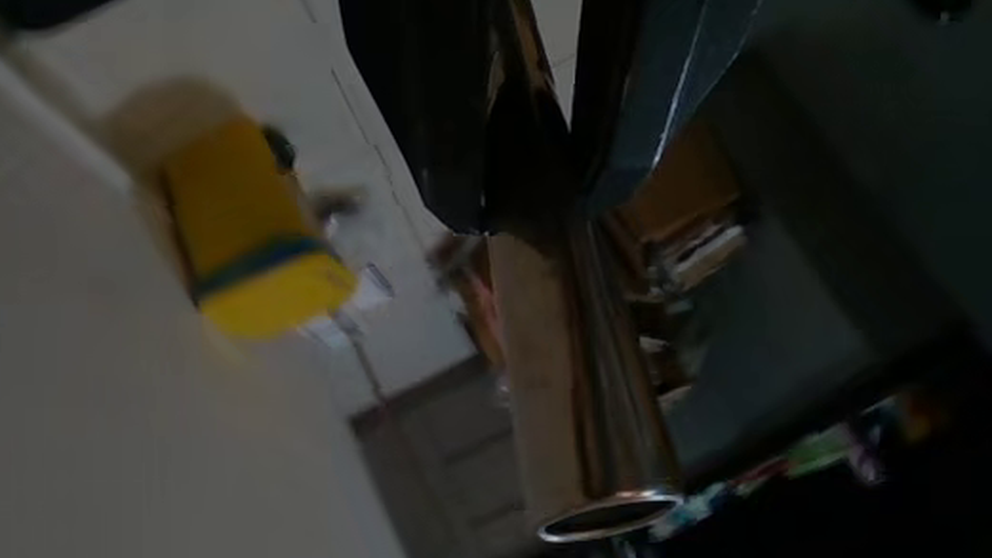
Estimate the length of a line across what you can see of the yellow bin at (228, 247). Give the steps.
Physical span: about 17.5 cm
Endpoints: (190, 272), (298, 203)
Span in the image = sqrt((298 - 190)^2 + (272 - 203)^2) = 128 px
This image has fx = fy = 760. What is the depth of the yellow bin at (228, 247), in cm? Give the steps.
Distance = focal length * physical span / span in the image = 760 * 17.5 / 128 = 103.9 cm
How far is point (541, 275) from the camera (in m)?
0.090
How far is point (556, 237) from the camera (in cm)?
9.1
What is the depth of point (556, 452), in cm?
8.3
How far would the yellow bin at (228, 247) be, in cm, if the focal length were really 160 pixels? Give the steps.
Distance = focal length * physical span / span in the image = 160 * 17.5 / 128 = 21.9 cm
